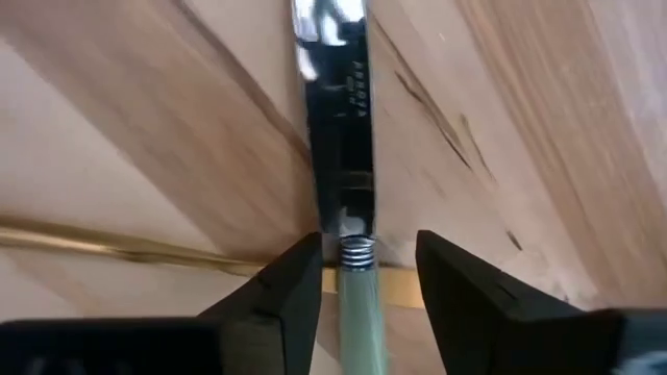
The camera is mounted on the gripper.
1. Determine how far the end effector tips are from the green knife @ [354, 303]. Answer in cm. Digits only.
2
